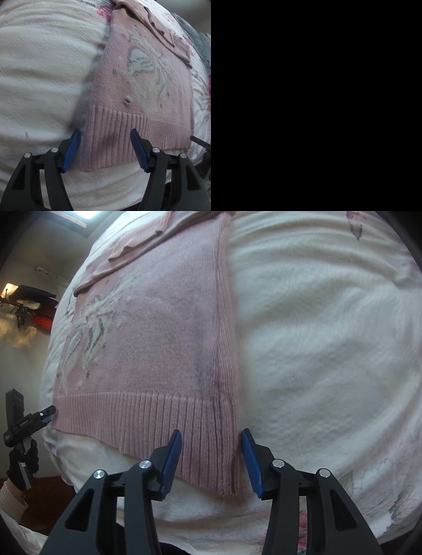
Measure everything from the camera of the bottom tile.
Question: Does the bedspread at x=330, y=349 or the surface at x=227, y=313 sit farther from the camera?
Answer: The surface at x=227, y=313 is farther.

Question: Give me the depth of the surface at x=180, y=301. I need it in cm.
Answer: That's 14.4 cm.

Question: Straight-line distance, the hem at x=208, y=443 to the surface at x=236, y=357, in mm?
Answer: It's about 67 mm.

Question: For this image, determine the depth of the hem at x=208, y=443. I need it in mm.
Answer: It's roughly 118 mm from the lens.

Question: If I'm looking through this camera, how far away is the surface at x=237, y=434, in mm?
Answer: The surface at x=237, y=434 sits about 111 mm away.

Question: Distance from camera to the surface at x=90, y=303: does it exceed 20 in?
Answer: Nope.

